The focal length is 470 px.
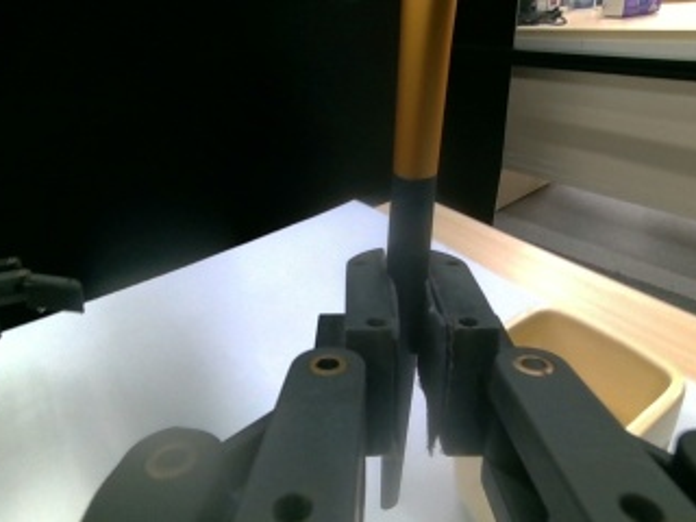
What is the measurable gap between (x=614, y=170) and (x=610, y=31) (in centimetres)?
40.1

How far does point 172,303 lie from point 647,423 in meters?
0.448

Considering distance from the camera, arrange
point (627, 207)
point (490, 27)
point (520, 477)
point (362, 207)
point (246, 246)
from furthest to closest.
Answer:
1. point (627, 207)
2. point (490, 27)
3. point (362, 207)
4. point (246, 246)
5. point (520, 477)

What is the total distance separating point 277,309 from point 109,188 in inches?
17.44

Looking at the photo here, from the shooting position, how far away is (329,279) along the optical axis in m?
0.509

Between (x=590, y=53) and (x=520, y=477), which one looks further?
(x=590, y=53)

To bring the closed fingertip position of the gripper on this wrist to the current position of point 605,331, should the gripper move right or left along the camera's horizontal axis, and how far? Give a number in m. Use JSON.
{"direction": "right", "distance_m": 0.119}

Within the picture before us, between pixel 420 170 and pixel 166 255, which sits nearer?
pixel 420 170

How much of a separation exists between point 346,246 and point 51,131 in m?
0.470

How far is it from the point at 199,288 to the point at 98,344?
11.3cm

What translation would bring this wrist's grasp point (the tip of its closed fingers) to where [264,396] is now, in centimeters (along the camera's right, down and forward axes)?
(-7.8, 10.2, 26.6)

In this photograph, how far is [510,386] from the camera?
64mm

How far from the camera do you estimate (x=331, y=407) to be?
60 mm

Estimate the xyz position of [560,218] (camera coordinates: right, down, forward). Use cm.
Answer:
(83.3, -16.7, 182.7)

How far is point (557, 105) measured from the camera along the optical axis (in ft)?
4.814

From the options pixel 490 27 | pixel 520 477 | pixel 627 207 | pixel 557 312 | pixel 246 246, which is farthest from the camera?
pixel 627 207

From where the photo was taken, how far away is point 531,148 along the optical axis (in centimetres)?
161.0

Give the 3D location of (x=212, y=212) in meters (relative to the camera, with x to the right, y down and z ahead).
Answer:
(-0.247, -0.090, 0.868)

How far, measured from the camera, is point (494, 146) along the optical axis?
1.319 metres

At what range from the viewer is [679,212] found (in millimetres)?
1294

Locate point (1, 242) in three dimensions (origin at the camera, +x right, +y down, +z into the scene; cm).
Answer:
(-50.7, -2.7, 70.0)

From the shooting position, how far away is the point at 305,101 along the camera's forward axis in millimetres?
893

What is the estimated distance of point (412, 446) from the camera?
321 millimetres

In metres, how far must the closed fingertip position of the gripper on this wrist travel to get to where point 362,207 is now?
0.545

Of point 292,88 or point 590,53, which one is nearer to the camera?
point 292,88

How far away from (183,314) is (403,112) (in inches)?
17.94

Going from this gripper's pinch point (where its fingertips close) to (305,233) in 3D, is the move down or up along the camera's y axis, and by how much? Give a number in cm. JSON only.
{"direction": "up", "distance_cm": 4.1}
